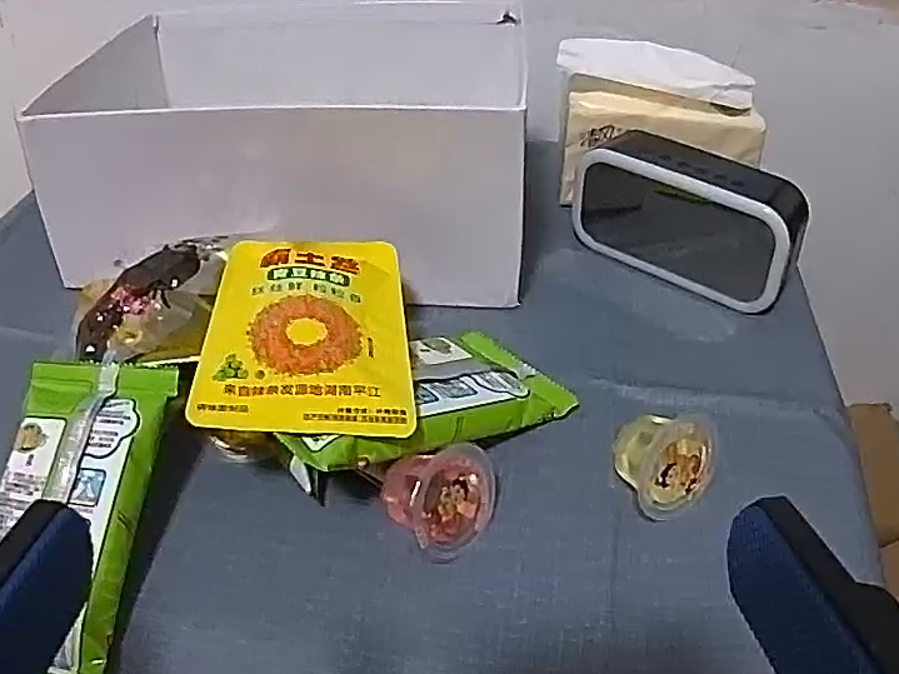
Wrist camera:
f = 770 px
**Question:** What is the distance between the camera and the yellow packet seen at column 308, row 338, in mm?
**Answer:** 316

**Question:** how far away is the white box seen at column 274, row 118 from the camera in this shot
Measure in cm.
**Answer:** 37.2

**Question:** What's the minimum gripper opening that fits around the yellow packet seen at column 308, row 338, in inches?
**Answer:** 3.4

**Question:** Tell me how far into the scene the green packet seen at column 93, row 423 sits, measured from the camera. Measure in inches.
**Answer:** 12.0

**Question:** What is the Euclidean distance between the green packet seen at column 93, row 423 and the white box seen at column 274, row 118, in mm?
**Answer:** 171

